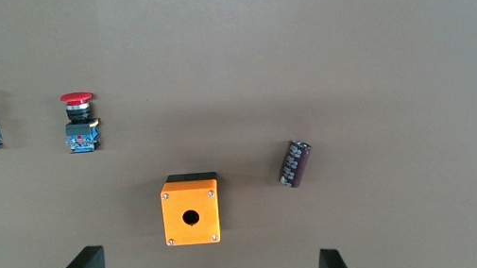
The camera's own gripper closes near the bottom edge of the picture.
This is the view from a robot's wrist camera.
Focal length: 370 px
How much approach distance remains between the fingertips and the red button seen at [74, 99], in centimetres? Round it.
approximately 32 centimetres
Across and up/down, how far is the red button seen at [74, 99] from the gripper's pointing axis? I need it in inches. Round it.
left: 8 inches, then up: 2 inches
